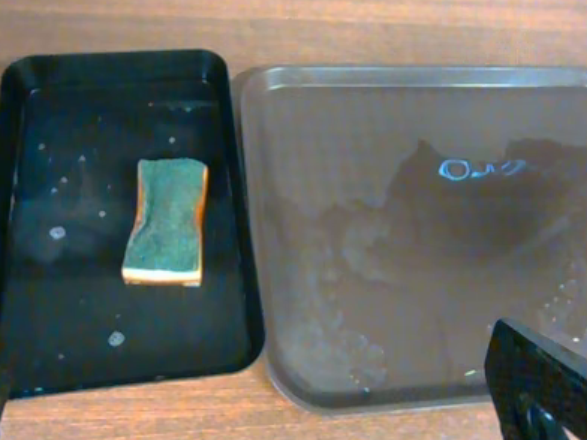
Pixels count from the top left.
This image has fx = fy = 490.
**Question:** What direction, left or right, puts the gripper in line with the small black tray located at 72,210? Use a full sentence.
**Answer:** Compared with the jaws, the small black tray located at 72,210 is off to the left.

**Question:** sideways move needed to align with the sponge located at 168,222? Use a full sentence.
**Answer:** The off-center distance of the sponge located at 168,222 from the gripper centerline is 2.3 inches left.

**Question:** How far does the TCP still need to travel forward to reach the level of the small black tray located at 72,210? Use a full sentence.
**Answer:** Counting only the direction the gripper points, the small black tray located at 72,210 is ahead of the jaw tips by 10.3 inches.

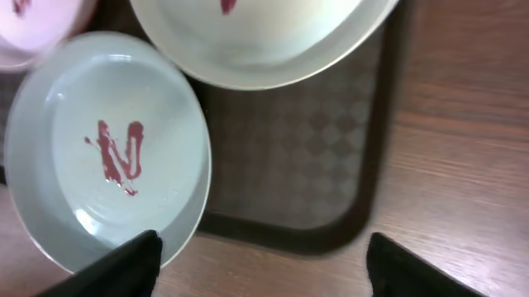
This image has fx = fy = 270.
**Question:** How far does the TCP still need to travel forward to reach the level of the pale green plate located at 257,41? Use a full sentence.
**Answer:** Counting only the direction the gripper points, the pale green plate located at 257,41 is ahead of the jaw tips by 5.0 inches.

